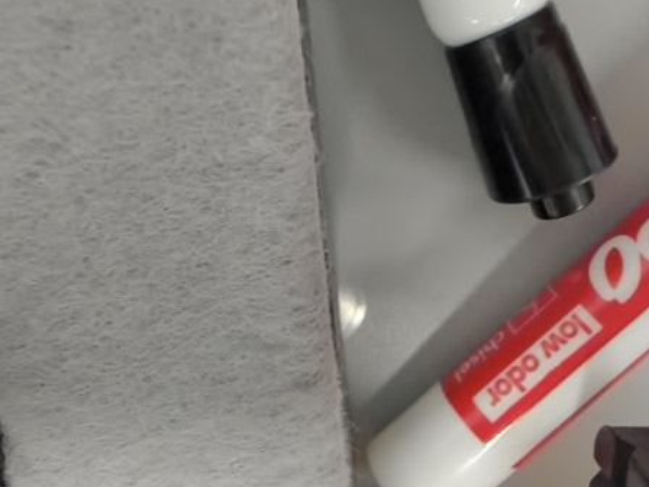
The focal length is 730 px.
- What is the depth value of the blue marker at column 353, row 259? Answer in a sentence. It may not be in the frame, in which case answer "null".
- null
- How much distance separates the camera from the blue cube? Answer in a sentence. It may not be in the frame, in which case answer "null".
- null
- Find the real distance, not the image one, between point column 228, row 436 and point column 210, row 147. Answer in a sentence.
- They're about 0.040m apart.
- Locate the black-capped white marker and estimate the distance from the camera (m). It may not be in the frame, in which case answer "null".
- column 506, row 29, 0.096m
